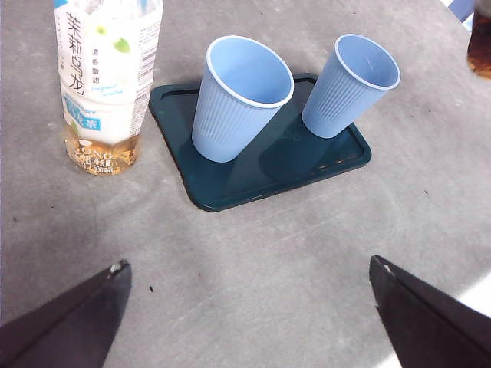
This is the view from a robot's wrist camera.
### Tell me if the tool tip is pointed at the tray at pixel <285, 159> with no more than 3 cm of miss.
No.

### Tell me if the tool tip is pointed at the bottle at pixel <108, 37> with no more than 5 cm of miss.
No.

